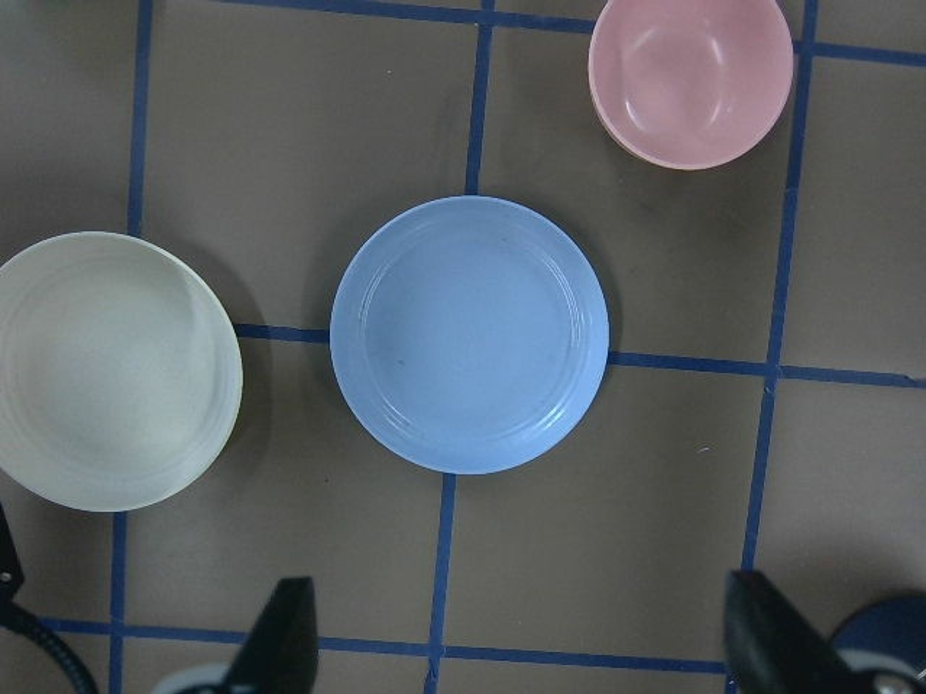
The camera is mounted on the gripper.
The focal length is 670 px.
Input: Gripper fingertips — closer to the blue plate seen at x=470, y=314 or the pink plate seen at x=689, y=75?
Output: the blue plate
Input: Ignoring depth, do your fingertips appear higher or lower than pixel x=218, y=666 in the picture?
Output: higher
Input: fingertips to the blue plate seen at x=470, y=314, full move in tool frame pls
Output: left 0.4 inches, up 1.7 inches, forward 13.8 inches
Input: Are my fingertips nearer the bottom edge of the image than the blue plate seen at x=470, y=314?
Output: yes
